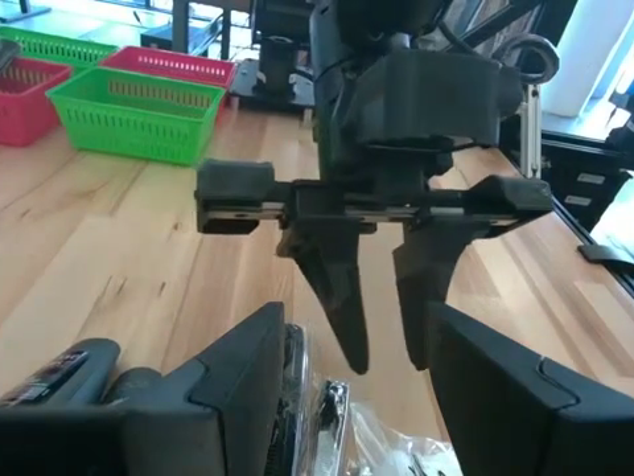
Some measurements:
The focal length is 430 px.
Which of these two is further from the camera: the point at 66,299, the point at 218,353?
point at 66,299
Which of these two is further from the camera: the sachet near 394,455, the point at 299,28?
point at 299,28
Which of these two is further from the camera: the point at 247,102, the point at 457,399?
point at 247,102
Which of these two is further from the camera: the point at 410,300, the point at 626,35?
point at 626,35
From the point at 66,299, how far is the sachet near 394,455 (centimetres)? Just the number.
22.5
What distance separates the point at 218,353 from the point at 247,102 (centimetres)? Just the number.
59.1
